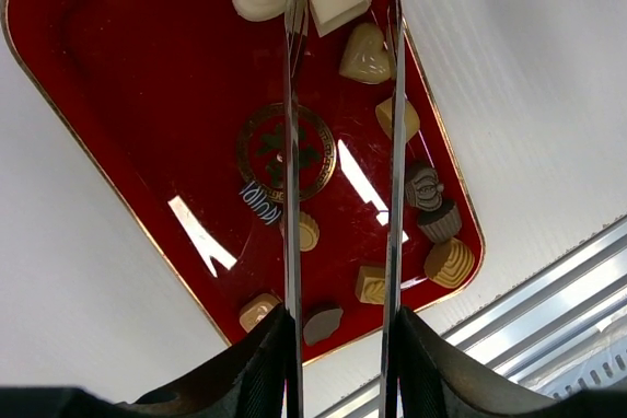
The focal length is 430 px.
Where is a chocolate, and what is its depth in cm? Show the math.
Pixel: (441, 224)
Endpoints: (424, 232), (458, 213)
Size in the image = √((458 − 424)² + (232 − 213)²) = 39 px
Real size ≈ 2.3 cm
Depth = focal length × real size / size in the image = 430 × 2.3 / 39 = 25.4 cm
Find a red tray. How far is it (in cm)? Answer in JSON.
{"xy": [166, 86], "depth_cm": 22.0}
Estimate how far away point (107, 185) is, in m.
0.238
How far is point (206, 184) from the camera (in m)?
0.243
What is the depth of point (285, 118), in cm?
23.0
